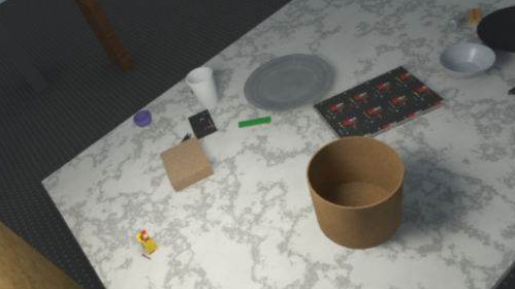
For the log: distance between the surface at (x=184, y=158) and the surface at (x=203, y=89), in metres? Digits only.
0.208
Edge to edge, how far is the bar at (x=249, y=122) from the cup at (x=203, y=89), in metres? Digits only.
0.110
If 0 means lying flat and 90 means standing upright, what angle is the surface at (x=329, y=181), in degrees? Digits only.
89
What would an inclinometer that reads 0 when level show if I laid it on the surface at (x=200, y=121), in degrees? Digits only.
0
